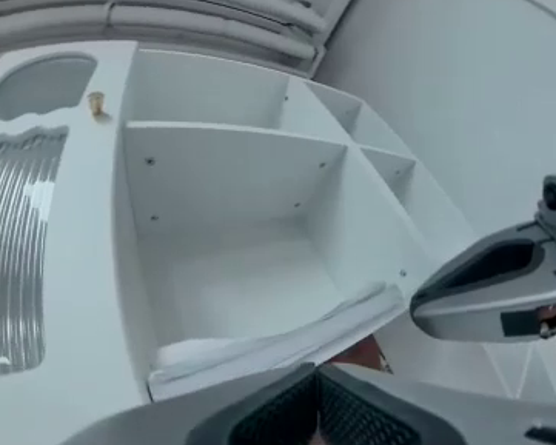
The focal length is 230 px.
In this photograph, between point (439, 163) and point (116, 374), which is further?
point (439, 163)

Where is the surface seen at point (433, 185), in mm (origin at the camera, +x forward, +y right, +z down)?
(562, 426, -115)

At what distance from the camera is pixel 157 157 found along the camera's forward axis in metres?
0.325

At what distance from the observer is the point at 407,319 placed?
37.5 cm

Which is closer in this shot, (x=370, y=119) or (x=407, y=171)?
(x=407, y=171)

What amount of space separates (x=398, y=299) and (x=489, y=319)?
0.523ft

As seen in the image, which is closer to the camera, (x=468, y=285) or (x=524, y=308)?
(x=524, y=308)

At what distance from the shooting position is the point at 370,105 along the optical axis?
1.108 meters

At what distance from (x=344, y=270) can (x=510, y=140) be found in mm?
775

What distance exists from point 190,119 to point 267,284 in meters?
0.470

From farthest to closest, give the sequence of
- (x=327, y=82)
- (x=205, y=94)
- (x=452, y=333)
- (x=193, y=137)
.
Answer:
(x=327, y=82) > (x=205, y=94) > (x=193, y=137) > (x=452, y=333)

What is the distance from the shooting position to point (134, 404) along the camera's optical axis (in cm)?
10.5

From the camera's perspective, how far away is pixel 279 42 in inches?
41.21

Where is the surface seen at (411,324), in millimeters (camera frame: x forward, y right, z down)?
(365, 250, 190)

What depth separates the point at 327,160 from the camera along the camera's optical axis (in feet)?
1.559

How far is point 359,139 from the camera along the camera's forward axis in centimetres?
77.7

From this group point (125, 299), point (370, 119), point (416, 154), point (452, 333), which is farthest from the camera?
point (416, 154)

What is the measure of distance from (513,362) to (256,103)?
926 millimetres

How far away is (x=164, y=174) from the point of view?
353 millimetres

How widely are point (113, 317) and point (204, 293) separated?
30.1 cm

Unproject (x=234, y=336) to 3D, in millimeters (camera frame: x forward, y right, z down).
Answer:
(390, -82, 202)

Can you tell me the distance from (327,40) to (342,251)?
5.026 feet

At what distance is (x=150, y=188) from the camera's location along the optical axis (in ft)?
1.180
